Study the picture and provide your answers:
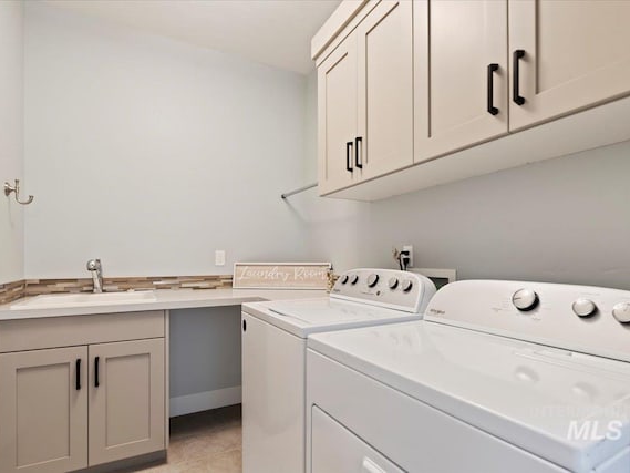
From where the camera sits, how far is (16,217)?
6.28 feet

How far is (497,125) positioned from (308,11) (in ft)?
5.31

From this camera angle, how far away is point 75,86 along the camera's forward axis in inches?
86.1

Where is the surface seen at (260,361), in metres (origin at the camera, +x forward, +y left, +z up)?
(1.37, 0.21, -0.48)

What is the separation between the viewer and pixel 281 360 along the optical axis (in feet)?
3.93

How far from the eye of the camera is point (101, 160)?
2.24 m

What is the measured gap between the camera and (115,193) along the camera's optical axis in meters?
2.28

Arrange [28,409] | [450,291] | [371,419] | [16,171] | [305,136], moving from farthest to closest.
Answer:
[305,136]
[16,171]
[28,409]
[450,291]
[371,419]

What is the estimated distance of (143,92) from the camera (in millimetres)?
2372

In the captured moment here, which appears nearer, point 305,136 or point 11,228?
point 11,228

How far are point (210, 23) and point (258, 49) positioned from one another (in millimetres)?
393

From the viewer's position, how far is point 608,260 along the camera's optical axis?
1.07m

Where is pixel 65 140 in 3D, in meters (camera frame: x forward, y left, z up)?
(2.16, 1.53, 0.59)

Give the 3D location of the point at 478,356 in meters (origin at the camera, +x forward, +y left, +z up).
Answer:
(0.83, -0.38, -0.28)

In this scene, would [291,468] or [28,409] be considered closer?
[291,468]

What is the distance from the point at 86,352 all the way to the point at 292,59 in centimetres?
234

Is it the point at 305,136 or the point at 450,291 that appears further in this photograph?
the point at 305,136

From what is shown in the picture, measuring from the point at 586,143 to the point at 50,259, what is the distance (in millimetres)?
2630

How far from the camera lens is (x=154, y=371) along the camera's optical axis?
182 centimetres

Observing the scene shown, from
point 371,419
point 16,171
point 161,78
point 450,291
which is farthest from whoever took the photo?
point 161,78

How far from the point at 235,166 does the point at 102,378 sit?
1.61m

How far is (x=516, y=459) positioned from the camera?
1.66ft

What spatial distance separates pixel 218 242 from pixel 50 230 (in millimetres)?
1000
